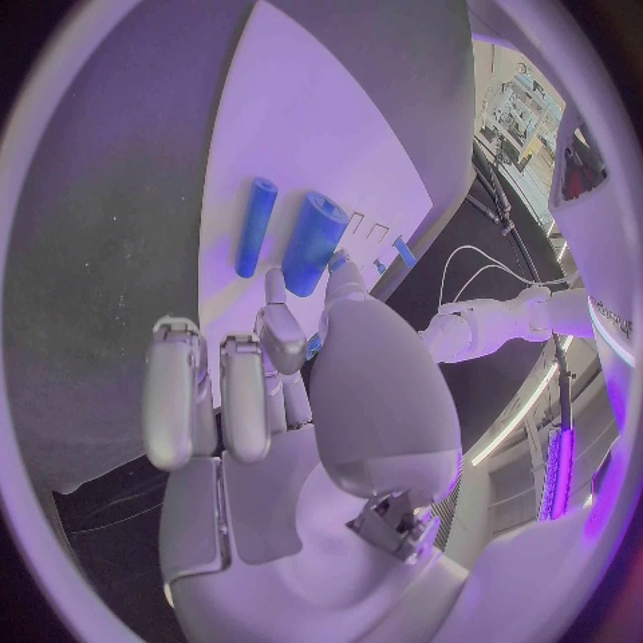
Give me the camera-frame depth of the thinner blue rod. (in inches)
3.5 inches
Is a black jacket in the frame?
No
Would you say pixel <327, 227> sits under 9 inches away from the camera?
Yes
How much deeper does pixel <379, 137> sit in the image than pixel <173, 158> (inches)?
2.2 inches
